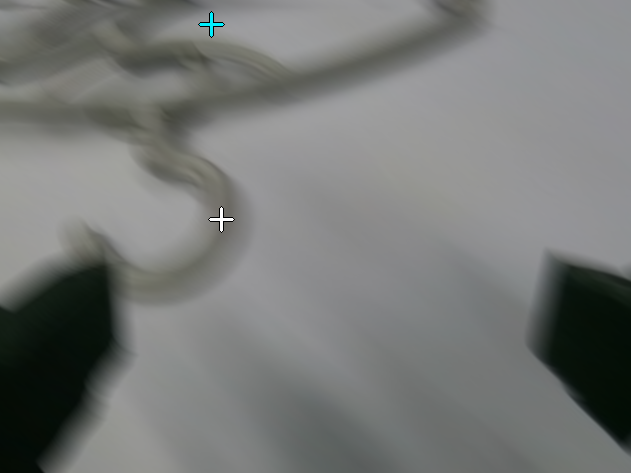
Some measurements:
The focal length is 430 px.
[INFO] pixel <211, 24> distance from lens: 24cm
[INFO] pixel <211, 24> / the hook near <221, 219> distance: 14cm
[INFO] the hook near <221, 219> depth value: 16cm
